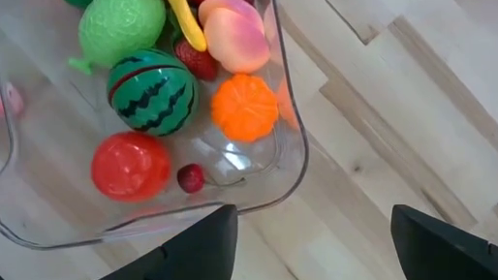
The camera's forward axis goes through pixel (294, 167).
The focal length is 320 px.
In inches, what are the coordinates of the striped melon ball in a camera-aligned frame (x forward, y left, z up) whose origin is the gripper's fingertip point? (3.8, 4.0, 2.4)
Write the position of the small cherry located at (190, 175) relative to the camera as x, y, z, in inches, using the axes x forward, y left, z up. (9.8, 3.2, -0.4)
